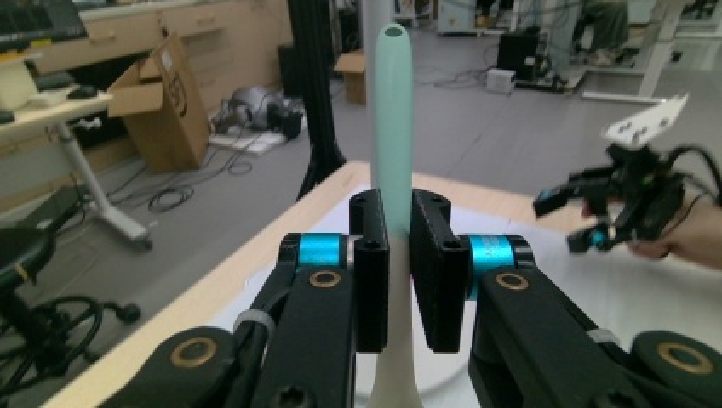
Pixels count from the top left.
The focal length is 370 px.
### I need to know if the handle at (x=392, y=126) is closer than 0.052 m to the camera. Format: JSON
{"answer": false}

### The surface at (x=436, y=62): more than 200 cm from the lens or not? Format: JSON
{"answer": true}

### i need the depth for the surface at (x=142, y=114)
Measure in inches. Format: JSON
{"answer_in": 75.9}

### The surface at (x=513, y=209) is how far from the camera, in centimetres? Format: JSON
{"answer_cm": 57.6}

